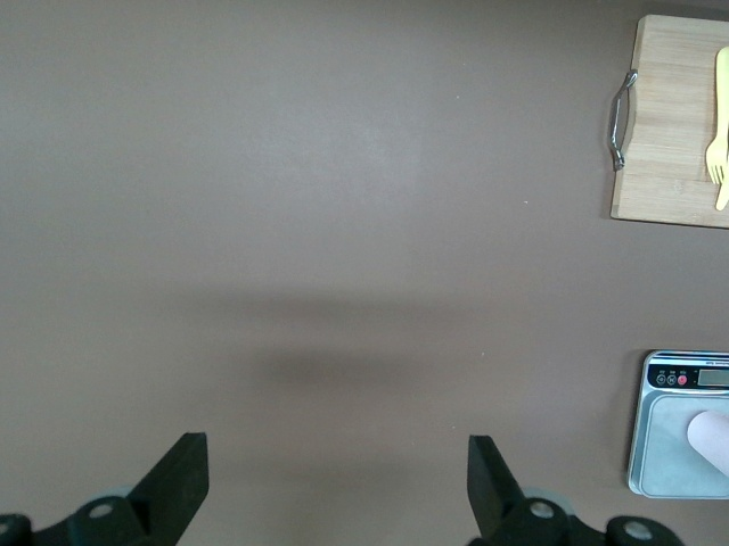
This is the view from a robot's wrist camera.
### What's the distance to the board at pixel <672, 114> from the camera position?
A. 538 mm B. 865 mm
A

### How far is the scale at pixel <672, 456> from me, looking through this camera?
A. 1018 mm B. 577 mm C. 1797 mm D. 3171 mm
B

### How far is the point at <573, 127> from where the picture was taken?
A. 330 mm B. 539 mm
B

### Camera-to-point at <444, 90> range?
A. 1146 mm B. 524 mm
B

